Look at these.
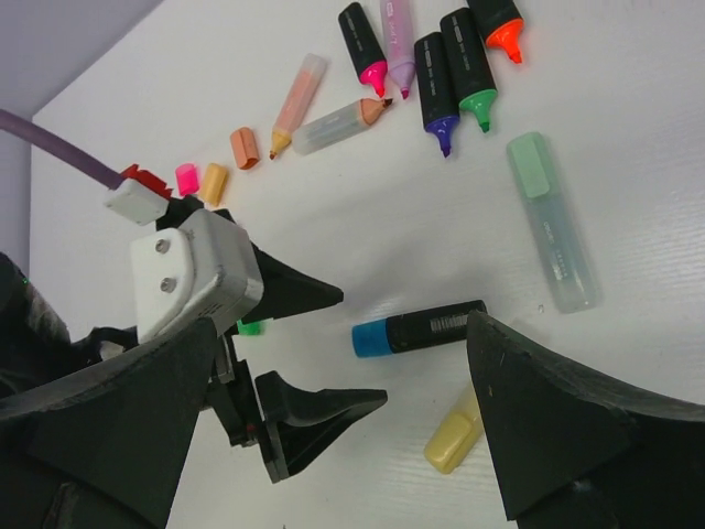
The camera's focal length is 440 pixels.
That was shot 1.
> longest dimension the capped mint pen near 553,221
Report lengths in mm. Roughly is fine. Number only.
115
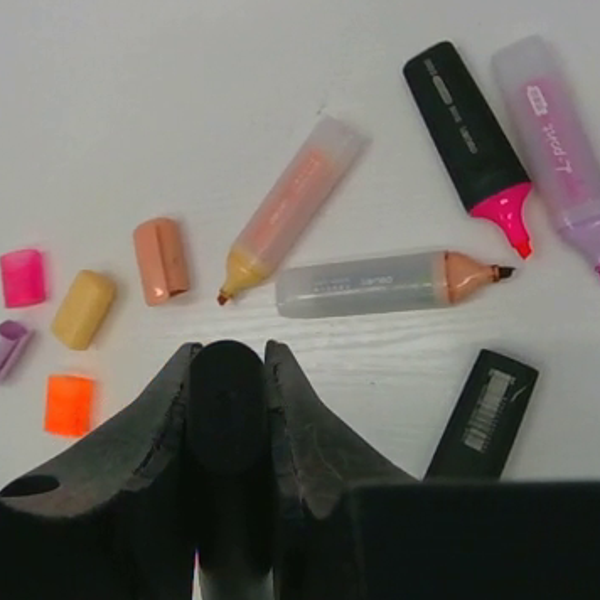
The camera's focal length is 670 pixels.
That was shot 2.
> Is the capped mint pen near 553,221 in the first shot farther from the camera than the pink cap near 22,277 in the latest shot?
Nope.
